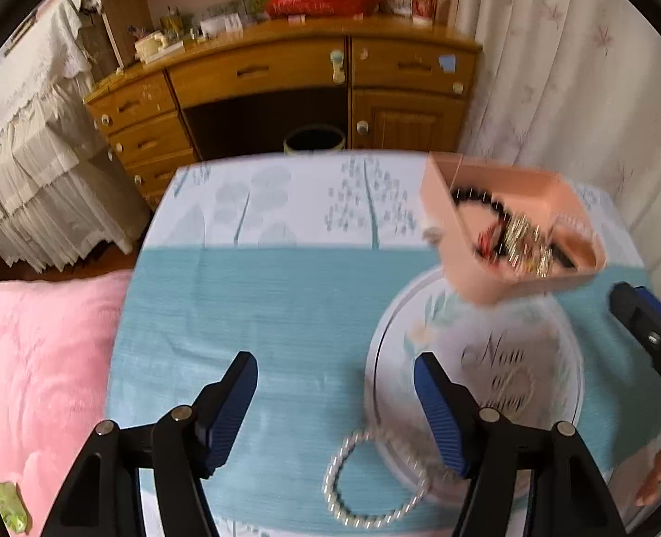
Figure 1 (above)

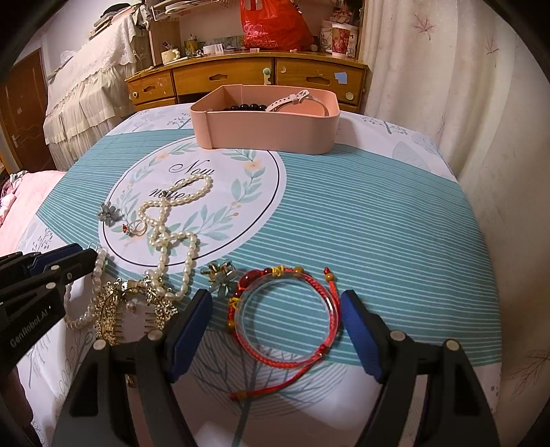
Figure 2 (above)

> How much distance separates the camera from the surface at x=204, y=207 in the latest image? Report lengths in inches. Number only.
6.6
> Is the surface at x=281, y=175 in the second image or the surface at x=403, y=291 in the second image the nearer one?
surface at x=403, y=291 in the second image
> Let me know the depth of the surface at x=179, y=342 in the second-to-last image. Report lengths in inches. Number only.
8.1
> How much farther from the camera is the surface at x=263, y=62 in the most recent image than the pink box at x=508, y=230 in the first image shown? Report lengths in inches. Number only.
15.0
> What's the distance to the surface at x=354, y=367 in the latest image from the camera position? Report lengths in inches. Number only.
3.8
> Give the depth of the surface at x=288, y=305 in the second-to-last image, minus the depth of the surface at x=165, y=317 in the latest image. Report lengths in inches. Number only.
4.3
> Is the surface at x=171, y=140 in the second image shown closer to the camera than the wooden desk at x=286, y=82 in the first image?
Yep.
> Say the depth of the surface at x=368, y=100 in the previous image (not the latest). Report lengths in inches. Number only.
26.6
